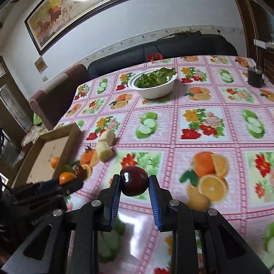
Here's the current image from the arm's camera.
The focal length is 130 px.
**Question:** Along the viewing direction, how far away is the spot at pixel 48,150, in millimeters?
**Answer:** 363 millimeters

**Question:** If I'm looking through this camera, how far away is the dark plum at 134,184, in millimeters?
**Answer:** 114 millimeters

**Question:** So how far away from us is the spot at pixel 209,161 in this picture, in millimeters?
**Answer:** 184 millimeters

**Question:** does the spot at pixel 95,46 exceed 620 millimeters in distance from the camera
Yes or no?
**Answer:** yes

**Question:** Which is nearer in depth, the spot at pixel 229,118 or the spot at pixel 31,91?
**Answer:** the spot at pixel 229,118

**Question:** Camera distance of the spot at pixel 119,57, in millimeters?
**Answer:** 1335 millimeters

